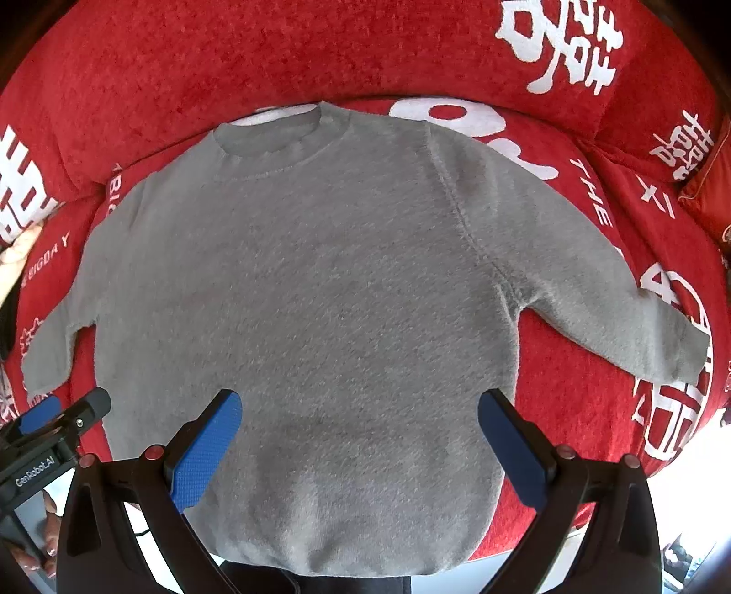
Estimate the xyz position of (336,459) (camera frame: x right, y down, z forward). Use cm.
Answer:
(-1.7, 10.7, 18.1)

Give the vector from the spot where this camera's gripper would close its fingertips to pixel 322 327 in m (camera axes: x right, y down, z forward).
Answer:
(-0.028, -0.024, 0.070)

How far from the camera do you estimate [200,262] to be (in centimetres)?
21.6

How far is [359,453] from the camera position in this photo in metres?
0.182

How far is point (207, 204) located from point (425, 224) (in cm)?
20.2

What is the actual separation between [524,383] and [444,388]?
0.069 m

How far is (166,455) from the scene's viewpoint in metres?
0.060

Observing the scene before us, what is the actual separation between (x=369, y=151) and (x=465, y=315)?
16.5cm

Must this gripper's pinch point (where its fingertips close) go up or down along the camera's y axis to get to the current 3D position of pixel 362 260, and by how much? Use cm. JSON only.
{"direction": "up", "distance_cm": 7.3}

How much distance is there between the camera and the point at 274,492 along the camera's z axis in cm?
17.8

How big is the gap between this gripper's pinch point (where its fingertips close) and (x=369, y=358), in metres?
0.064

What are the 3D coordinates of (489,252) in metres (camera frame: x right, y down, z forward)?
(0.100, -0.045, 0.199)

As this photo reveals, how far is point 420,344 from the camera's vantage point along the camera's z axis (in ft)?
0.631

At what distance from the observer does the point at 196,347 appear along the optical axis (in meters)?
0.203

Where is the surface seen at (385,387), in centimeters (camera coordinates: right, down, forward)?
(1.8, 5.3, 18.9)

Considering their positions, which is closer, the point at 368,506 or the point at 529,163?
the point at 368,506

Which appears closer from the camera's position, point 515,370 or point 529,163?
point 515,370

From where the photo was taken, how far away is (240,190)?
0.229 m

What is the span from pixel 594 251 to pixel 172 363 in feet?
1.330

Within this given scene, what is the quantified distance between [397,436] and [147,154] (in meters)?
0.436

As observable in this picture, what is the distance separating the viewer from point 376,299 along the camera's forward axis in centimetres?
20.0

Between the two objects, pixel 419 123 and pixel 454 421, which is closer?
pixel 454 421

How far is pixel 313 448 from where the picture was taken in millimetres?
184

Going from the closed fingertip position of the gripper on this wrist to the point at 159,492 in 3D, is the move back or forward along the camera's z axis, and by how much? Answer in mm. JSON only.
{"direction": "back", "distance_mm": 83}

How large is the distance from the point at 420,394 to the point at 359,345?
0.055 meters
